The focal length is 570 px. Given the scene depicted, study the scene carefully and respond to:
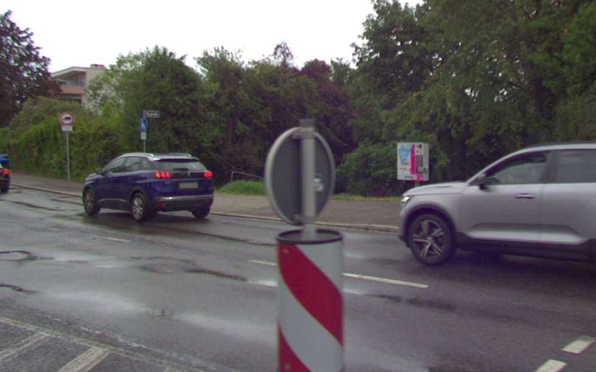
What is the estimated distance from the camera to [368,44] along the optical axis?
104ft

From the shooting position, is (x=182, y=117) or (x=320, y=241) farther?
(x=182, y=117)

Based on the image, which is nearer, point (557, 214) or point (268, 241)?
point (557, 214)

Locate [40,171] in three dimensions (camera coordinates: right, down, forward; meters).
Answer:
(-15.86, -0.93, 37.30)

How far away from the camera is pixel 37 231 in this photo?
489 inches

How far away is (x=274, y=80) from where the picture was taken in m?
33.6

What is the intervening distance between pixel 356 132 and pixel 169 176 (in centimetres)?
2706

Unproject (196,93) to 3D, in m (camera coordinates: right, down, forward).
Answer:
(-4.85, -4.39, 27.96)

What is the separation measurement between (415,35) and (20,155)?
91.5 ft

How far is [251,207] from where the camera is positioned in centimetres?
1718

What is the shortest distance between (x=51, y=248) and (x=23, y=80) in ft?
183

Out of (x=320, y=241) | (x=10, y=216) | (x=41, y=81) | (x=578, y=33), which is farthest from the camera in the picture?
(x=41, y=81)

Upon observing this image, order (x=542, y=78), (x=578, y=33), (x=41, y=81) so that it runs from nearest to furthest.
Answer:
(x=578, y=33) → (x=542, y=78) → (x=41, y=81)

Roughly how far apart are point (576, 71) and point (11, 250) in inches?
469

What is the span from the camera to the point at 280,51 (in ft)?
130

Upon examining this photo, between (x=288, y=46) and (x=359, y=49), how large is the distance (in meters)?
9.51

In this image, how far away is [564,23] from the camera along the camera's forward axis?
14.5m

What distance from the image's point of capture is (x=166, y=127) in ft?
88.2

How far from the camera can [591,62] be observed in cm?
1211

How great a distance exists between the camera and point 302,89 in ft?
110

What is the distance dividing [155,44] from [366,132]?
1619 cm

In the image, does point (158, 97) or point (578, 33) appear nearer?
point (578, 33)

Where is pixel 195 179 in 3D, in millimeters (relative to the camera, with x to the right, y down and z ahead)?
(-2301, -139, 13307)
